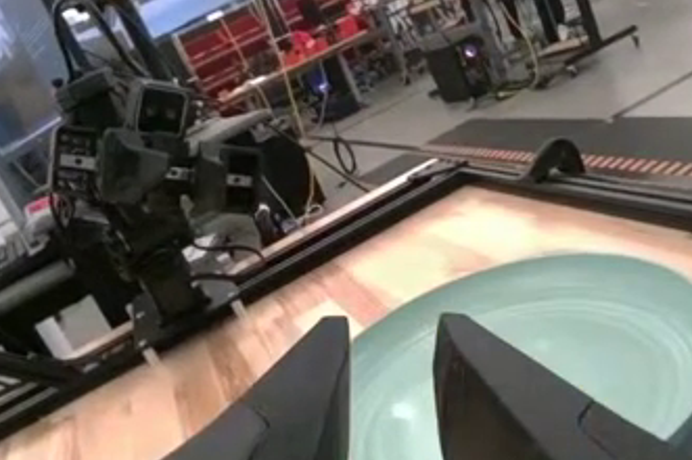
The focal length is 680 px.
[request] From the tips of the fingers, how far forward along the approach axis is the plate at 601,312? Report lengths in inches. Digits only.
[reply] 11
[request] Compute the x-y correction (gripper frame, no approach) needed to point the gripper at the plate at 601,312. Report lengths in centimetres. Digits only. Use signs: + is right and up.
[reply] [16, -15]
